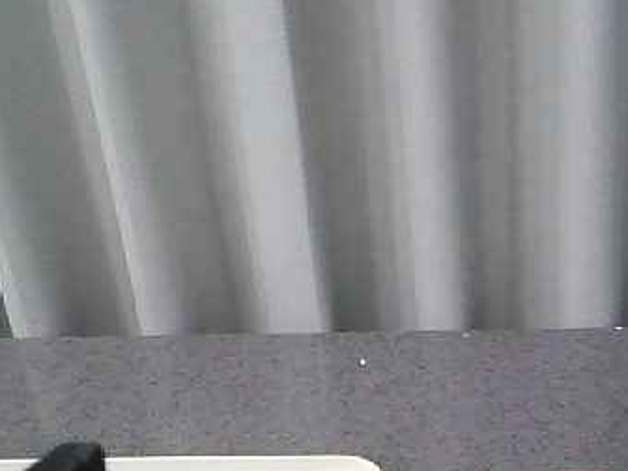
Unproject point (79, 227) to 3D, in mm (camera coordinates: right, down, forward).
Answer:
(-215, -7, 877)

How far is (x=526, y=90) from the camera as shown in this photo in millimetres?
736

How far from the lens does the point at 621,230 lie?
75.5 cm

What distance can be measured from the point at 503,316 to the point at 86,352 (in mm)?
373

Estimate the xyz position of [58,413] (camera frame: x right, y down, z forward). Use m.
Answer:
(-0.201, 0.142, 0.748)

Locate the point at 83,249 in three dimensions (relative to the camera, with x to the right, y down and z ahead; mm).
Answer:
(-214, 14, 887)

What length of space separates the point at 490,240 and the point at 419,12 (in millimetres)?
206

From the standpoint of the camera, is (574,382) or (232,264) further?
(232,264)

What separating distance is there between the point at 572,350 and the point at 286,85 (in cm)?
31.5

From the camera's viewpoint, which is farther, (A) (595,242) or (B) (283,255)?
(B) (283,255)

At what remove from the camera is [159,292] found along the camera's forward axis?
2.792 ft

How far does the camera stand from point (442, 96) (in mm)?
732

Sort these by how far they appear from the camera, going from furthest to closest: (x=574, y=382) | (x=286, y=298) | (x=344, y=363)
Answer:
(x=286, y=298), (x=344, y=363), (x=574, y=382)

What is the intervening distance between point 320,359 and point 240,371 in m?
0.068

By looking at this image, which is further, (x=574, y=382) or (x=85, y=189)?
(x=85, y=189)

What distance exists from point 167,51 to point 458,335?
1.118 ft

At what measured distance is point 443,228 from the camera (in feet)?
2.543

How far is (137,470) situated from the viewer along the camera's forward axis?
2.143 ft

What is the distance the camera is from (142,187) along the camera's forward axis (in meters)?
0.813

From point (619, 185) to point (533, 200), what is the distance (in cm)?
7.1

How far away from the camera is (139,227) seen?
32.47 inches

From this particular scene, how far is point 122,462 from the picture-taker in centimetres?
65.7

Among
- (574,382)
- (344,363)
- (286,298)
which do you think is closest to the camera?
(574,382)
